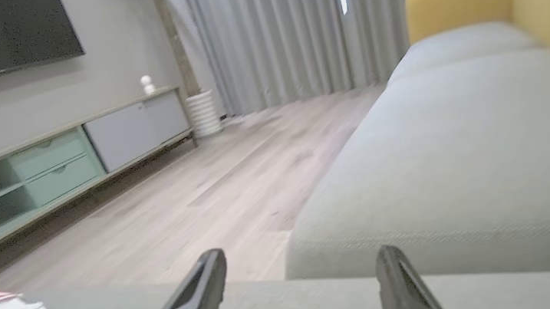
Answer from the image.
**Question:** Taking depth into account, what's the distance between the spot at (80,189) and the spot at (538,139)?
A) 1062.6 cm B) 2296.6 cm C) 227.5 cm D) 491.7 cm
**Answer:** C)

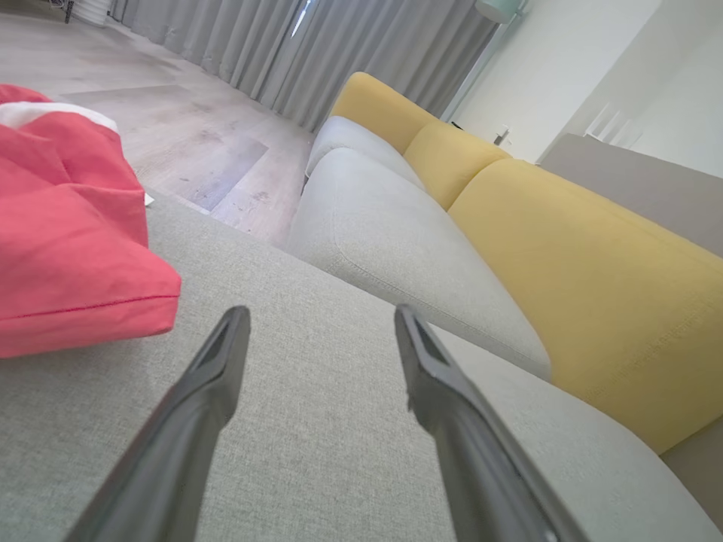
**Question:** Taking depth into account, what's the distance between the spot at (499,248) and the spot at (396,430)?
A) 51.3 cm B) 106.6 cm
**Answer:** B)

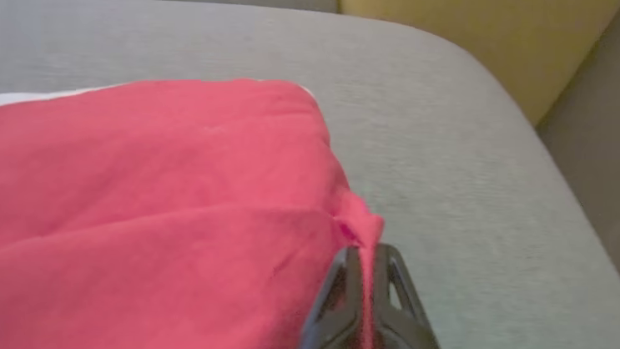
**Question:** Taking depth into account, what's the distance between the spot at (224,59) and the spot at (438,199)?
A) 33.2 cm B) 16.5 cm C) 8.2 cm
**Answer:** B)

